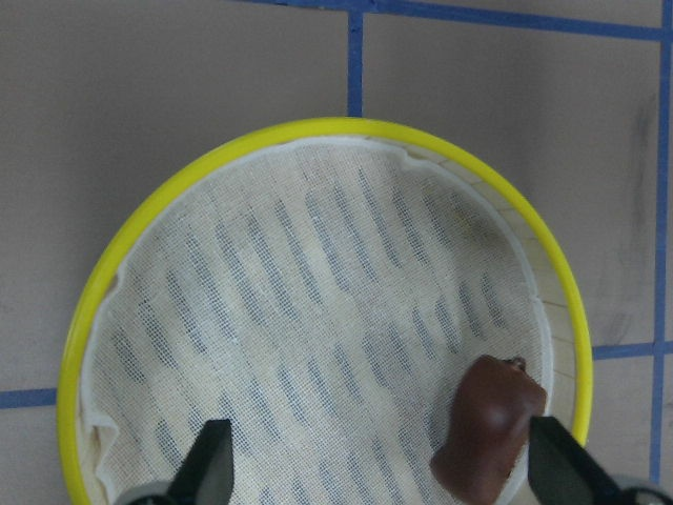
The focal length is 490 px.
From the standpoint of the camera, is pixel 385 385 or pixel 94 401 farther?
pixel 385 385

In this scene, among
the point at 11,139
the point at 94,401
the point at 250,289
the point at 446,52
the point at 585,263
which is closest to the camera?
the point at 94,401

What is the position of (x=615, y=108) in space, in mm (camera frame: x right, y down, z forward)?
(202, -105, 356)

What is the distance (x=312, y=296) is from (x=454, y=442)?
0.094 m

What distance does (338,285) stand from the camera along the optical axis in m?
0.231

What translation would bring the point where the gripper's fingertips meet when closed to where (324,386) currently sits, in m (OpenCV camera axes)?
(-0.020, 0.006, 0.072)

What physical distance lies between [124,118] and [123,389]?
16.2cm

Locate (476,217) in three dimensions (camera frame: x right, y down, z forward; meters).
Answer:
(0.065, -0.017, 0.234)

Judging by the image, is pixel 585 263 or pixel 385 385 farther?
pixel 585 263

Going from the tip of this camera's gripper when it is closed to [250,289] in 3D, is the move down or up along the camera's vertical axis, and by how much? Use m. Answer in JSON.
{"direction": "up", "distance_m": 0.041}

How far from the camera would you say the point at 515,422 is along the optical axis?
0.213 meters

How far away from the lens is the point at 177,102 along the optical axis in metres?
0.290

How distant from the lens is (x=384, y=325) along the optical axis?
0.238 meters

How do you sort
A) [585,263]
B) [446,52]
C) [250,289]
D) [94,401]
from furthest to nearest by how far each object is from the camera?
[585,263] → [446,52] → [250,289] → [94,401]

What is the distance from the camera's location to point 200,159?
18.5 cm

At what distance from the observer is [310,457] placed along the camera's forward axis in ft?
0.754

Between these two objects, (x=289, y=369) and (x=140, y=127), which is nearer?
(x=289, y=369)

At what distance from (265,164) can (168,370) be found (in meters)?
0.099

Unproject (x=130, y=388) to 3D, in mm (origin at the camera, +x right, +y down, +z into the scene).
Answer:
(-88, 57, 204)

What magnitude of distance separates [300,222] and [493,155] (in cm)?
17.6

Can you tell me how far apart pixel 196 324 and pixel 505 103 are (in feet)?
0.832

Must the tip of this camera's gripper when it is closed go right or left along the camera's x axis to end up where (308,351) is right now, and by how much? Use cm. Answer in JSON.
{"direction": "left", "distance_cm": 2.7}

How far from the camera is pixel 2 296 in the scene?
0.274 m

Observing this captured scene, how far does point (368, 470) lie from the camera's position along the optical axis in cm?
23.6

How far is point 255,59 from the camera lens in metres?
0.298

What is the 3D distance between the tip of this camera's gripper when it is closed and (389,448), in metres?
0.088

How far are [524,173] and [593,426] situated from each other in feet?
0.651
